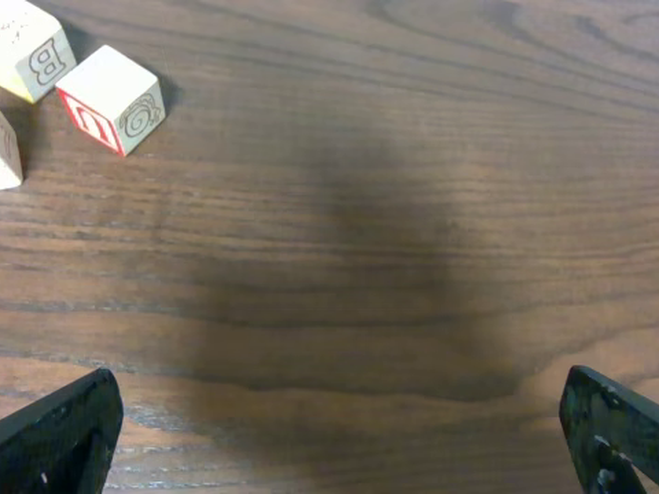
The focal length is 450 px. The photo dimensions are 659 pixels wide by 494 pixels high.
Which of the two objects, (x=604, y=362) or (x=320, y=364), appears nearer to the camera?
(x=320, y=364)

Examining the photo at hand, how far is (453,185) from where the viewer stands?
0.25 meters

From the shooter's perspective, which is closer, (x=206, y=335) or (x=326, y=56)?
(x=206, y=335)

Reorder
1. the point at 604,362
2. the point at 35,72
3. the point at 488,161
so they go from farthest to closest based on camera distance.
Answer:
the point at 488,161, the point at 604,362, the point at 35,72

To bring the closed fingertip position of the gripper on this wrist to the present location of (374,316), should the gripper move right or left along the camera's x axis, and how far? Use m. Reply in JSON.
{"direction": "right", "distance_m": 0.021}

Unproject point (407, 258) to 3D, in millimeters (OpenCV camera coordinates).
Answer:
(39, 6, 227)

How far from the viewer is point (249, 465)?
17.6 centimetres

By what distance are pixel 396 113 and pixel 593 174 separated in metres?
0.13

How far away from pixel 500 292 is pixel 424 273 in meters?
0.04

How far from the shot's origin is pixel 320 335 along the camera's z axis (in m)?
0.20

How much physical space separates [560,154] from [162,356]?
0.26 meters

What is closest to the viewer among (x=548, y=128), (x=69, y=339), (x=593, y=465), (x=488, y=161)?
(x=593, y=465)

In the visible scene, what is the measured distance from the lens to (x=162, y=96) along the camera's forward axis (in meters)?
0.23

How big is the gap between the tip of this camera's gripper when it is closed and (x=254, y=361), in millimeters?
103

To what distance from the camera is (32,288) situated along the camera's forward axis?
0.18 meters

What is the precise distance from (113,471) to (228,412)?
0.150 ft

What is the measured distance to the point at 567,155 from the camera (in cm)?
28.0

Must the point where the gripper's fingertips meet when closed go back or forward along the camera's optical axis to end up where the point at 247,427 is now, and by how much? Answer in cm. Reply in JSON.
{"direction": "forward", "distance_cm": 8.7}

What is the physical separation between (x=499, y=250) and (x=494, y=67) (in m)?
0.14

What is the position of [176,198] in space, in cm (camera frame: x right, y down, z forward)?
(-7.3, -2.3, 21.2)

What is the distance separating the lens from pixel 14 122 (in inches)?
8.21

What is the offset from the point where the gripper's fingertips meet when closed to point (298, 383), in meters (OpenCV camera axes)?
(-0.014, 0.024, 0.098)

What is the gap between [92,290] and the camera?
0.618ft

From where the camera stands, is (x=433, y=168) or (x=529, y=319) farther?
(x=433, y=168)

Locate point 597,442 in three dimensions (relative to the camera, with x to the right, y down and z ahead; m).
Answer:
(0.050, 0.037, 0.083)

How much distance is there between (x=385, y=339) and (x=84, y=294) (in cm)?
13.3

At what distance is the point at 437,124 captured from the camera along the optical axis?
0.27 meters
